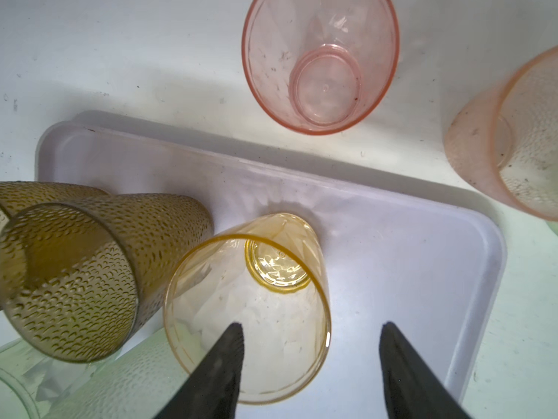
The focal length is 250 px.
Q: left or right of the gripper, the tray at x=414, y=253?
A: Right
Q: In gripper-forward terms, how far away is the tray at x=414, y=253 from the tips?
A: 0.096 meters
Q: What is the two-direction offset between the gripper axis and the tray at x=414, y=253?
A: Right by 0.080 meters and down by 0.041 meters
